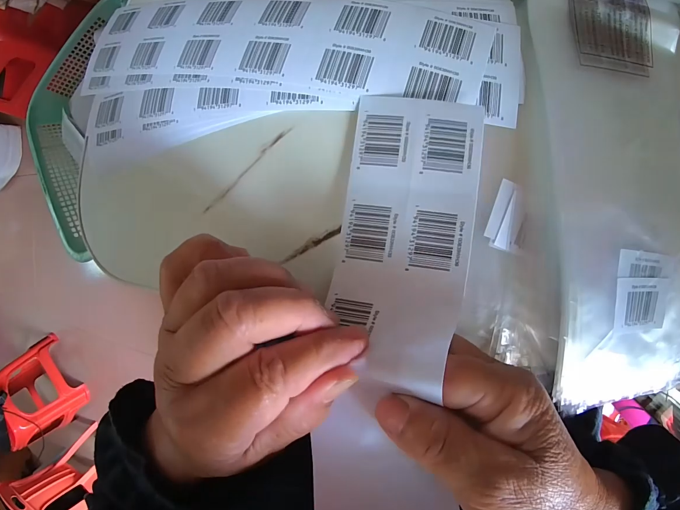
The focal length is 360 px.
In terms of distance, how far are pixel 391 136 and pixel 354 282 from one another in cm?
7.2

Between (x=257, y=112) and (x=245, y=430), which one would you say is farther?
(x=257, y=112)

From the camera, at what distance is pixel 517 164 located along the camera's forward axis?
16.1 cm

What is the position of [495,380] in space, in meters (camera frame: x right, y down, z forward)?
(0.057, 0.046, 0.118)

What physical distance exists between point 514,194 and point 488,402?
0.103 meters

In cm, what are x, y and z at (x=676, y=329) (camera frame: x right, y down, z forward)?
(19.8, 4.0, 14.0)

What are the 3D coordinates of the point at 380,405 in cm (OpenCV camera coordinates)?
(1.5, 6.1, 13.6)

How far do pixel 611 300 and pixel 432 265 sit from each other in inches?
3.81

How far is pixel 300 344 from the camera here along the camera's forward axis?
124mm

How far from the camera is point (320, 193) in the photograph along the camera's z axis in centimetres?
18.2

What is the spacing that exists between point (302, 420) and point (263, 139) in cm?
13.8

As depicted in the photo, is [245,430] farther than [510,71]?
No

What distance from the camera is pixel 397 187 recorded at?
0.164 metres

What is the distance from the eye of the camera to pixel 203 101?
0.591ft

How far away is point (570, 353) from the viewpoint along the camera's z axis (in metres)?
0.147

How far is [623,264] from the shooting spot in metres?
0.140

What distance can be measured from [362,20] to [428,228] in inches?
4.64

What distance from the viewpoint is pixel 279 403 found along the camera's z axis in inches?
4.55

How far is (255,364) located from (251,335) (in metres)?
0.010

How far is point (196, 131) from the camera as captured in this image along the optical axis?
0.607 ft
